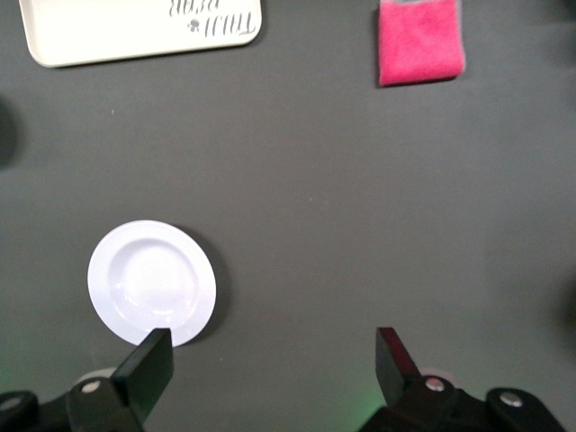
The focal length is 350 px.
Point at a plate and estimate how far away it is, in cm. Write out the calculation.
Pixel: (150, 274)
Edges: (87, 283), (215, 283)
Size in the image = 215 - 87 = 128 px
Physical size ≈ 22.3 cm
Distance from the camera = focal length * physical size / size in the image = 350 * 22.3 / 128 = 61.0 cm
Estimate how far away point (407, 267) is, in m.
0.572
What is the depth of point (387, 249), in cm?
57.0
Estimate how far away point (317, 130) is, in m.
0.548
